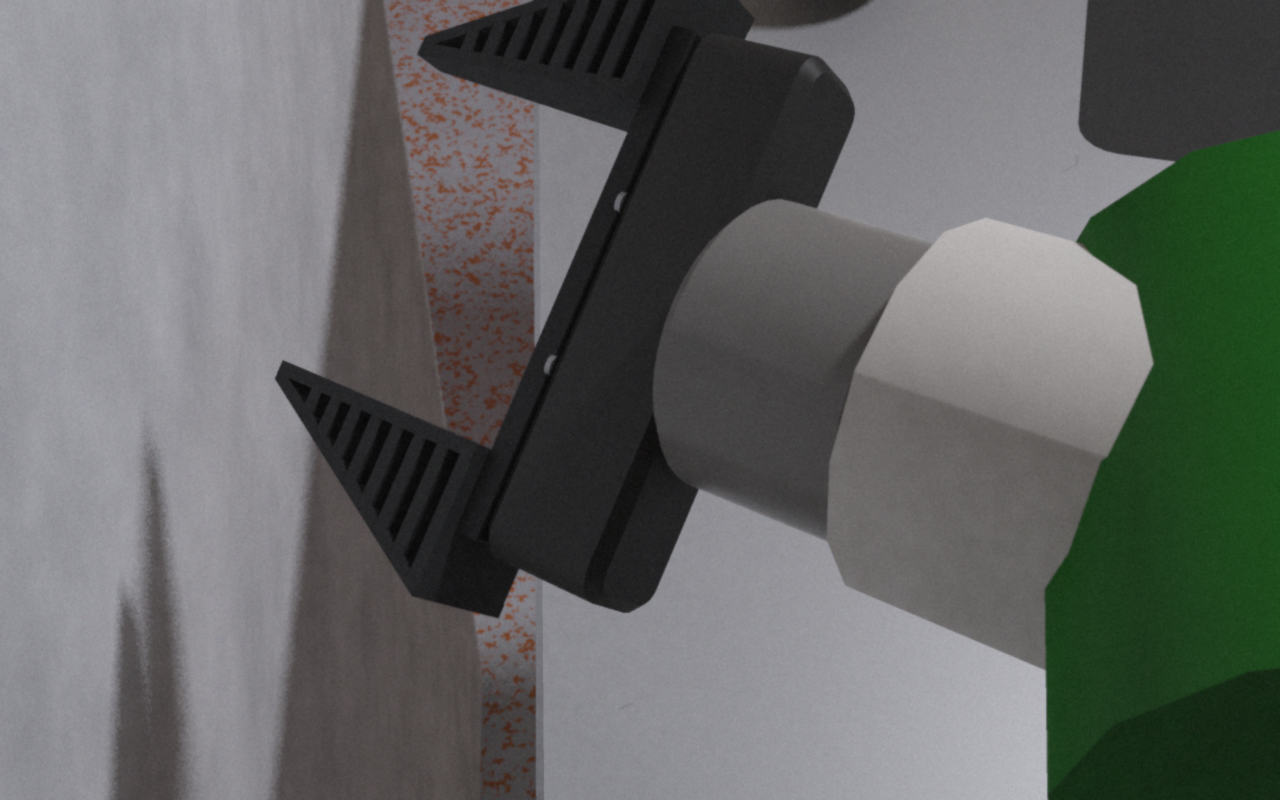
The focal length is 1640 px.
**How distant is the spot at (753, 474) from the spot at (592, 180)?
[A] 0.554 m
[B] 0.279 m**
B

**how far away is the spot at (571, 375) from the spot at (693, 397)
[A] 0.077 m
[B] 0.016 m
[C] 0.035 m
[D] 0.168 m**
C

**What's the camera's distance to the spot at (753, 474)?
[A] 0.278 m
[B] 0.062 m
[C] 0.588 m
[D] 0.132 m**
A

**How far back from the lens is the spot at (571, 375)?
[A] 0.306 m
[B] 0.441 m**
A

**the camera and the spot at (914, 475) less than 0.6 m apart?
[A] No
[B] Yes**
B

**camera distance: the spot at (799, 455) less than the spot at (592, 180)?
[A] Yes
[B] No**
A

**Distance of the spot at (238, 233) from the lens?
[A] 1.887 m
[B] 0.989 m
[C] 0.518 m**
C

